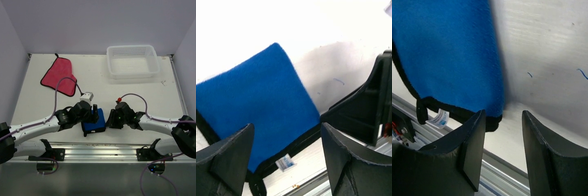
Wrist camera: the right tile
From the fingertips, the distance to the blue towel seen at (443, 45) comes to 80 millimeters.
